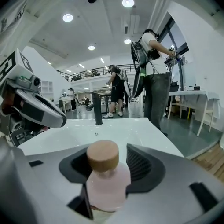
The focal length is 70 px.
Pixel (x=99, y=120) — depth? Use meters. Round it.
0.39 meters

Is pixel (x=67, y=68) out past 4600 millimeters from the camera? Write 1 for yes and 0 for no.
1

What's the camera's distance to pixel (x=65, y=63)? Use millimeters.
5841 millimeters

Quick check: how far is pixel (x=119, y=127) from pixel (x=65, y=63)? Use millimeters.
9718 millimeters

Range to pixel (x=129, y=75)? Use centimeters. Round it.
556 centimeters

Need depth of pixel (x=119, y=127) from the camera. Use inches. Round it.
14 inches

